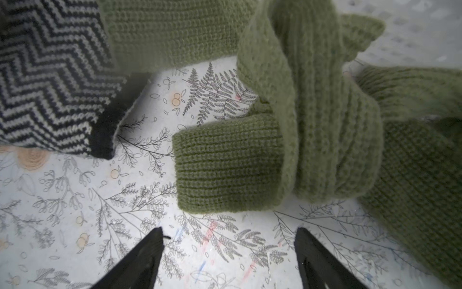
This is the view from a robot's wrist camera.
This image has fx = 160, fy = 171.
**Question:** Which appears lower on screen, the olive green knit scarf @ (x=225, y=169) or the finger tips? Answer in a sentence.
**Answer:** The finger tips are lower in the picture.

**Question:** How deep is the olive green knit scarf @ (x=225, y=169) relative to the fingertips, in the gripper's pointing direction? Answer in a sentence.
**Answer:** For the fingertips to be even with the olive green knit scarf @ (x=225, y=169), the arm must advance 5.7 cm.

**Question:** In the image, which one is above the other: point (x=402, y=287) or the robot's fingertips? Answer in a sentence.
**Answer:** In the image, the robot's fingertips are above point (x=402, y=287).

